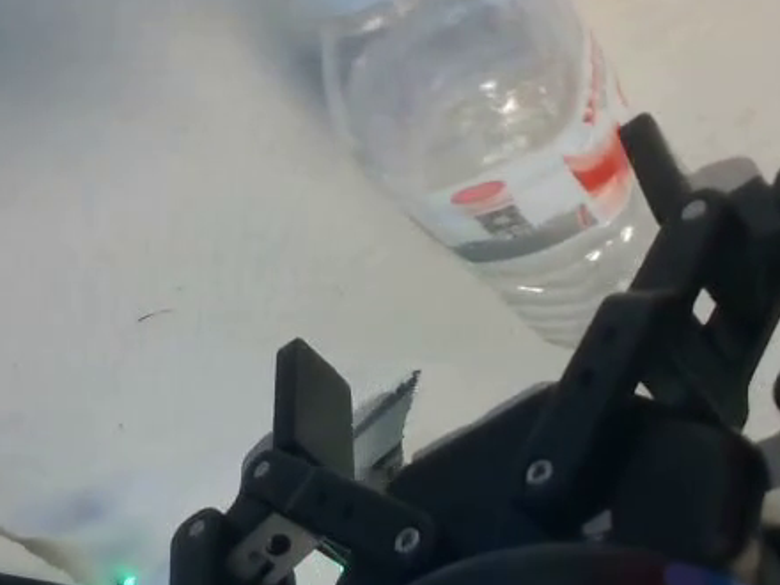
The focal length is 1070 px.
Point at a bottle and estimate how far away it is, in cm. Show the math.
Location: (475, 98)
Edge pixels: (378, 180), (595, 39)
Apparent span = sqrt((595 - 378)**2 + (180 - 39)**2) = 259 px
Actual span ~ 6.3 cm
Depth = focal length * actual span / apparent span = 1070 * 6.3 / 259 = 26.0 cm
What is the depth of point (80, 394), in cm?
51.2
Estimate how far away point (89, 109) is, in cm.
31.6
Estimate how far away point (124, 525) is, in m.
0.65
